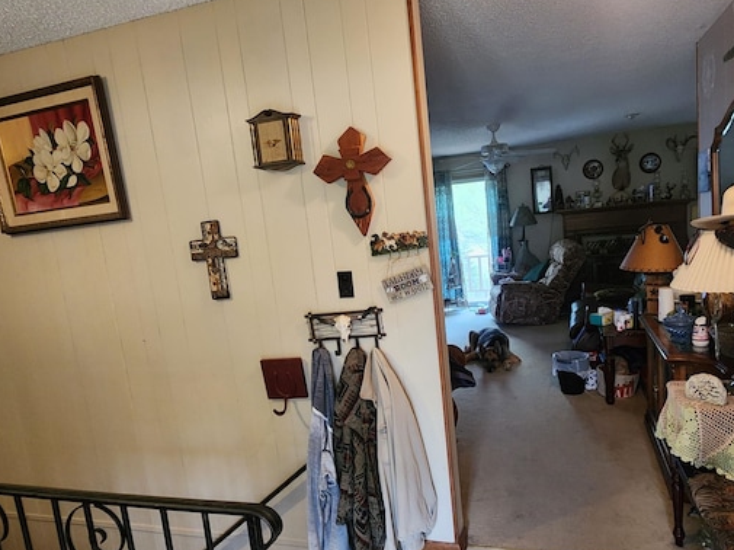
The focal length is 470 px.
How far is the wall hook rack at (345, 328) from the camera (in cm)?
197.8
